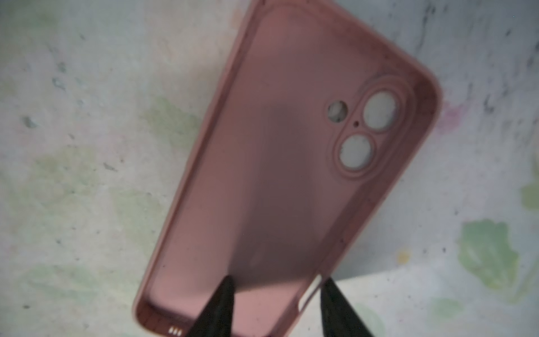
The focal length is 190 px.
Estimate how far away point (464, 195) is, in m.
0.091
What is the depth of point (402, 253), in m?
0.099
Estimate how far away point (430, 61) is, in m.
0.075
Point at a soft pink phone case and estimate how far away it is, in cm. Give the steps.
Position in the image: (276, 146)
Edges: (195, 148), (371, 216)
Apparent size = sqrt((371 - 195)^2 + (216 - 148)^2) = 189 px
Actual size ≈ 8.1 cm
Depth = focal length * actual size / apparent size = 190 * 8.1 / 189 = 8.1 cm
